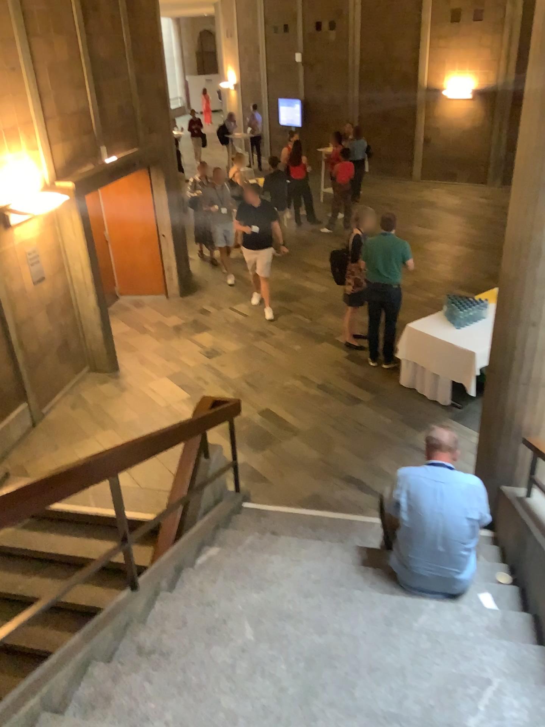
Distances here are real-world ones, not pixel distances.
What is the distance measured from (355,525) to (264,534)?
68 centimetres

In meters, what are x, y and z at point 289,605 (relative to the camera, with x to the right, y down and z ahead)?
(0.10, 1.31, 3.17)

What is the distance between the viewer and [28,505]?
213cm

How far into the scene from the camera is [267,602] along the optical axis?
3.20m

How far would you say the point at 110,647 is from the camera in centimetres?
258

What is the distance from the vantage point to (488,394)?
13.8 feet

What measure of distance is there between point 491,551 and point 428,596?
72 centimetres

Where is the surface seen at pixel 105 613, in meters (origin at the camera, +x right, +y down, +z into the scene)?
(-0.76, 1.17, 2.74)

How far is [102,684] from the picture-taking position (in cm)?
238

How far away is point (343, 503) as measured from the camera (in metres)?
4.72

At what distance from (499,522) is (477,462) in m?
0.45

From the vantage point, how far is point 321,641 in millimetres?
2787

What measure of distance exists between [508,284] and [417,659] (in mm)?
2330

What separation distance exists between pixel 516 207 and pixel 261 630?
9.34 ft

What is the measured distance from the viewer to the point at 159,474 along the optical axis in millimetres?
3084

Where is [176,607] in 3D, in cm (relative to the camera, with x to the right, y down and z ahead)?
(-49, 129, 308)

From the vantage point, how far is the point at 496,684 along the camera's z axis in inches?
96.3
